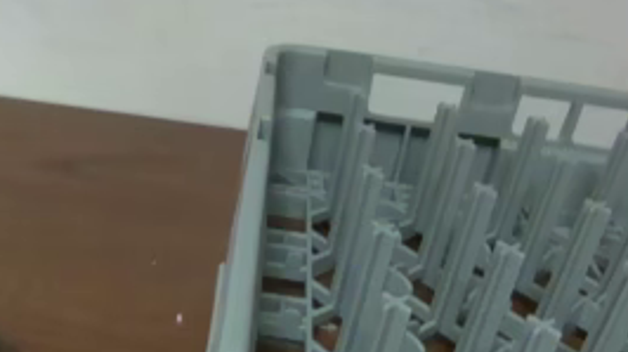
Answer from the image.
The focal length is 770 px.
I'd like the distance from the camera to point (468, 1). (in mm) 582 millimeters
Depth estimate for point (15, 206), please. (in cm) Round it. 46 centimeters
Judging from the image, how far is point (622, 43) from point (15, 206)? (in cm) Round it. 44 centimeters
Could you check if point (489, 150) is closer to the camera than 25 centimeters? No
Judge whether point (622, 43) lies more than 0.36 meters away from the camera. Yes
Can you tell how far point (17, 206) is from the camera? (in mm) 456 millimeters
